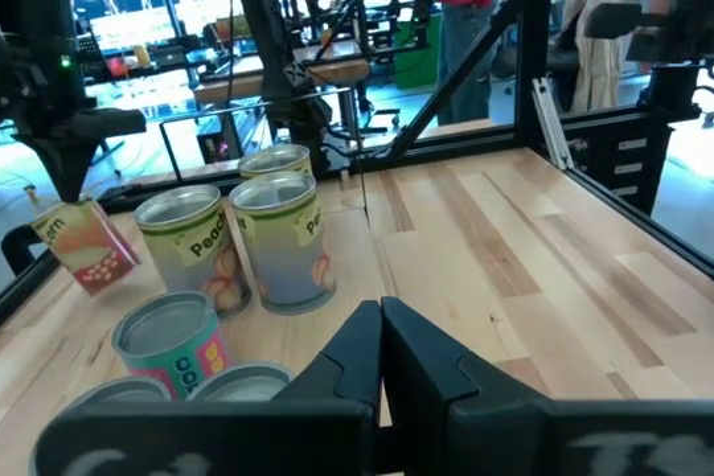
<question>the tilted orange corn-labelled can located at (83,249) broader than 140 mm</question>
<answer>No</answer>
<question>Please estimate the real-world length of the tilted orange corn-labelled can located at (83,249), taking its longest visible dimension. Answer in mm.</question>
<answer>About 102 mm</answer>
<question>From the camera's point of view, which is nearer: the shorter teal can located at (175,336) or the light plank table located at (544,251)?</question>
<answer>The shorter teal can</answer>
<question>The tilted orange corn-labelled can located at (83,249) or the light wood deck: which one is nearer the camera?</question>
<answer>The light wood deck</answer>
